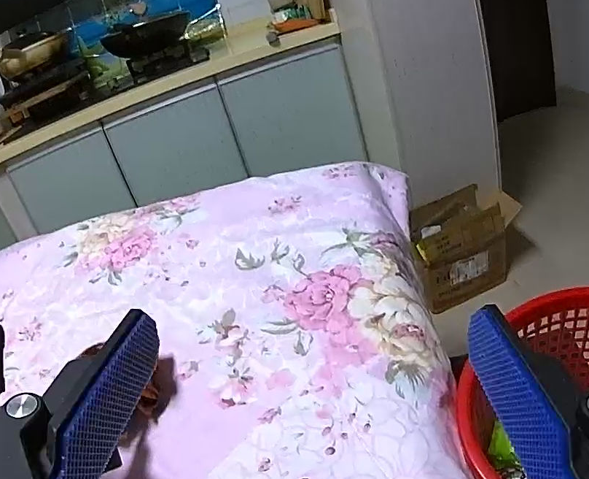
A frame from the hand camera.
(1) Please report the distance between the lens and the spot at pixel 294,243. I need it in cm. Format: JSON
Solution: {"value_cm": 47.2}
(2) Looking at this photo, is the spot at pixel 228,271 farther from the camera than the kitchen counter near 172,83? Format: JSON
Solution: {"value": false}
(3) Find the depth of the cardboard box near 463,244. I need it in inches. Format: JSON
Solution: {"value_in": 44.7}
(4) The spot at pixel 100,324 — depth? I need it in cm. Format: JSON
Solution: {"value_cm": 44.6}
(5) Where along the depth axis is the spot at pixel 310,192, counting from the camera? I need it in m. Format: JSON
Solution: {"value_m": 0.562}
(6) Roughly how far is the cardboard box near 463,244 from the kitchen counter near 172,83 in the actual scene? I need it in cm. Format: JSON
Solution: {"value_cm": 92.1}
